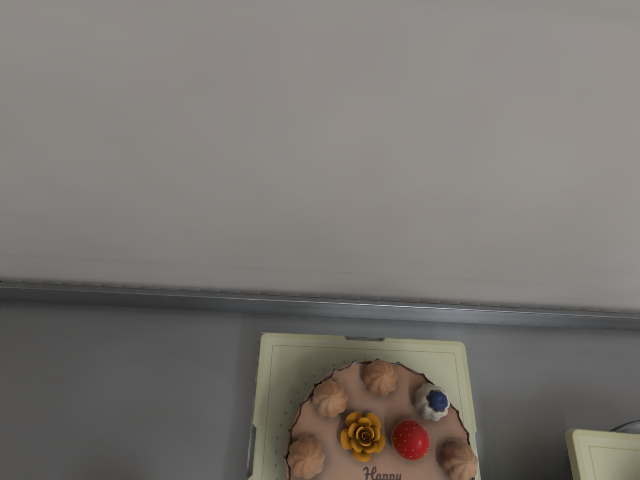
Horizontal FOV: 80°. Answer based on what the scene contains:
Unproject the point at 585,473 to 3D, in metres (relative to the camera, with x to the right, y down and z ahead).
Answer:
(0.251, 0.221, 0.362)

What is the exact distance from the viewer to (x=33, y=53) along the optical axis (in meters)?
0.178

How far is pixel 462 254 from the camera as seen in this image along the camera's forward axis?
0.363 meters

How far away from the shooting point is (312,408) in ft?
1.152

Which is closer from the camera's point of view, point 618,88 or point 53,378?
point 618,88

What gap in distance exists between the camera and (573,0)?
5.88 inches

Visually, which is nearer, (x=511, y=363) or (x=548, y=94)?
(x=548, y=94)

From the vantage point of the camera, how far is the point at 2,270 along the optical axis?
0.436 meters

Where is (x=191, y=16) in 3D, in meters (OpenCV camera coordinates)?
(-0.054, -0.093, 0.159)

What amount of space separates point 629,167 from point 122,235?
0.390 meters

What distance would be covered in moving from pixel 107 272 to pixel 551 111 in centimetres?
44.2

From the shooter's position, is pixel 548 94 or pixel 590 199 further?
pixel 590 199

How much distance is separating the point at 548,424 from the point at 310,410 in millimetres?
346

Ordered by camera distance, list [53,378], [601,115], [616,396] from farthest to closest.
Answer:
[616,396] > [53,378] > [601,115]

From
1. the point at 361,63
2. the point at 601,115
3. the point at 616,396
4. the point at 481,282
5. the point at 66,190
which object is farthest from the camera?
the point at 616,396

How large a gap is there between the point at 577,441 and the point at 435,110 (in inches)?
14.54

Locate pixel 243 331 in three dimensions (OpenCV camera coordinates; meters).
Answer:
(-0.103, 0.124, 0.517)

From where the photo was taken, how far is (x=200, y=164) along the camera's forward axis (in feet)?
0.818

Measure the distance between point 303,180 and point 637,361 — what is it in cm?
57.7

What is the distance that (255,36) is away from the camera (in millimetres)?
167

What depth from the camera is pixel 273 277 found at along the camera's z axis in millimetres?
432

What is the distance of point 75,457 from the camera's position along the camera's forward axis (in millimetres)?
440

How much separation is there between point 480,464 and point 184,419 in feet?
1.199
